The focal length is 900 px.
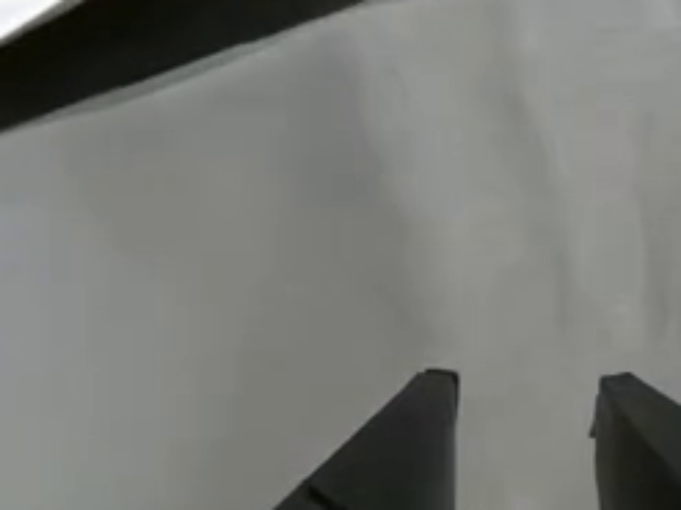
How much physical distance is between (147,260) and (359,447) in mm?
96

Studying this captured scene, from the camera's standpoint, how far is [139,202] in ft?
0.565

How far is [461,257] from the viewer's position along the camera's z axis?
0.151 metres

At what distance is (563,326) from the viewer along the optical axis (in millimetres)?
147

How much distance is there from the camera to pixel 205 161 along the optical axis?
0.168 metres

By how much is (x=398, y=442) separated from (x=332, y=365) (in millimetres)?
73

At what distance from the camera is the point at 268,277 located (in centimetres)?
16.1

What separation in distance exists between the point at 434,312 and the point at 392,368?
0.039 ft

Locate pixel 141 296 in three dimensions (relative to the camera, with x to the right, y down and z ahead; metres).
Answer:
(-0.035, 0.008, 0.170)

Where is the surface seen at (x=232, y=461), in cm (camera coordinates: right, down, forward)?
(-1.8, 3.7, 16.2)

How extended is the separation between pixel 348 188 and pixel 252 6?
0.038 meters

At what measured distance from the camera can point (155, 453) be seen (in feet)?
0.549

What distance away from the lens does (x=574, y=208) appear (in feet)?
0.490

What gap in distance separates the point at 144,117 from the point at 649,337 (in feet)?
0.329

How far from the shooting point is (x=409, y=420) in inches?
3.51

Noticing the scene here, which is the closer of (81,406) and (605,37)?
(605,37)

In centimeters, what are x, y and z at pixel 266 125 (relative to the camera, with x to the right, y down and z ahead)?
(-1.3, -2.3, 16.5)

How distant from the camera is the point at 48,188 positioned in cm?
18.0

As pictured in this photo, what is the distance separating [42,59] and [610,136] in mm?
108

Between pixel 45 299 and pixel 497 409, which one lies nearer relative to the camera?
pixel 497 409
